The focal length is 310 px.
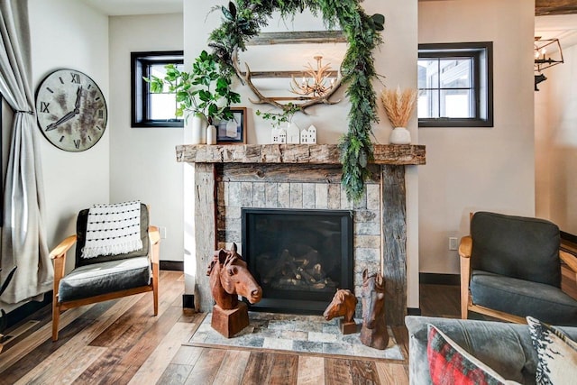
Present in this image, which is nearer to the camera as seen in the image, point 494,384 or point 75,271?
point 494,384

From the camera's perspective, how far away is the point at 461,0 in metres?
2.97

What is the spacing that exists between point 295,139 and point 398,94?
0.84m

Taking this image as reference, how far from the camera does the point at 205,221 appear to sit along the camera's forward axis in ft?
8.34

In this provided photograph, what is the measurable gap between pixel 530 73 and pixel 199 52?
3.03 m

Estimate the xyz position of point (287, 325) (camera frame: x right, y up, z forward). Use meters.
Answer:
(-0.01, -1.03, 2.40)

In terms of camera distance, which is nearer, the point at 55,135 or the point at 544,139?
the point at 55,135

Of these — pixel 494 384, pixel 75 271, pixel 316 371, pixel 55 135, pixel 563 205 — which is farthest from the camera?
pixel 563 205

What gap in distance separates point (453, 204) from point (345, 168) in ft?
5.01

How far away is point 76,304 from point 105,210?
87 cm

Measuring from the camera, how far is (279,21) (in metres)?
2.46

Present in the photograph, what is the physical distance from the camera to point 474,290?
2.21 meters

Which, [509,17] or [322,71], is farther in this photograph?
[509,17]

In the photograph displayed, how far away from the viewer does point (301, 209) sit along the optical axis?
250 centimetres

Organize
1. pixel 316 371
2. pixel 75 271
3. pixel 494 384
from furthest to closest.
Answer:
1. pixel 75 271
2. pixel 316 371
3. pixel 494 384

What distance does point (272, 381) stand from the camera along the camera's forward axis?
5.90ft

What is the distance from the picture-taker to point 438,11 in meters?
3.02

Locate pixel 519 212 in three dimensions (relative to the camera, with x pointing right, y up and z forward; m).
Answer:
(2.23, -0.19, 3.01)

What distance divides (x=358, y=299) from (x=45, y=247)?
2512 mm

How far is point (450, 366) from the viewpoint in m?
0.85

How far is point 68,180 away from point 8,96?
87 centimetres

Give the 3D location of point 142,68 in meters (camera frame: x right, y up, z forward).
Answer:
(-1.59, 1.36, 3.41)

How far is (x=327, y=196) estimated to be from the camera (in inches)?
97.2
